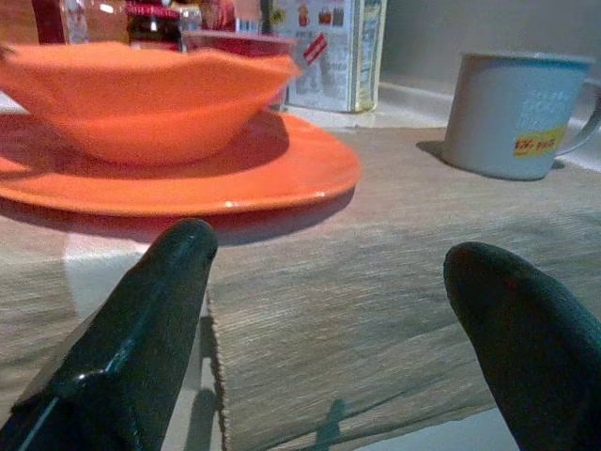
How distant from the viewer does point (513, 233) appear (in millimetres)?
210

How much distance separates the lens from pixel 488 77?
0.249 metres

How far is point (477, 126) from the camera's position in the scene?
0.861 feet

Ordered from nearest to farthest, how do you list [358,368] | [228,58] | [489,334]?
[489,334], [228,58], [358,368]

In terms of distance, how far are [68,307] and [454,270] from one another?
0.133m

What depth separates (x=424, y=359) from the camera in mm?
238

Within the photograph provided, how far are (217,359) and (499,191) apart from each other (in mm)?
195

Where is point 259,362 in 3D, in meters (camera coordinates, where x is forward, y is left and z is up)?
(0.172, 0.021, -0.063)

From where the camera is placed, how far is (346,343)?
197mm

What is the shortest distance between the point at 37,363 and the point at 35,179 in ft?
0.274

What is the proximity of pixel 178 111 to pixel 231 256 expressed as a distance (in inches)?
3.08

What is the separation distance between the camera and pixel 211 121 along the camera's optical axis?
19.7 centimetres

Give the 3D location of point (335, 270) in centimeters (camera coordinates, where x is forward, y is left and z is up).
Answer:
(17.5, -1.4, -2.1)

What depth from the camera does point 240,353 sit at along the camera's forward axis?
0.166 meters

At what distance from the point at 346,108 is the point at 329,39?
0.286 feet

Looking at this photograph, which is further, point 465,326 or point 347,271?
point 347,271

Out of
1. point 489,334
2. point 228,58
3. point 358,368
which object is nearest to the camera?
point 489,334

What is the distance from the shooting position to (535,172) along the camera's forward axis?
26.0 cm

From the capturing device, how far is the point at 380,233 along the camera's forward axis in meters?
0.178

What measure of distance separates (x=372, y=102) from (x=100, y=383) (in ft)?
1.763

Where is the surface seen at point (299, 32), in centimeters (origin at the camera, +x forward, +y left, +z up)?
(48.9, 0.8, 25.0)

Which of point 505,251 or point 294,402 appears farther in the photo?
point 294,402
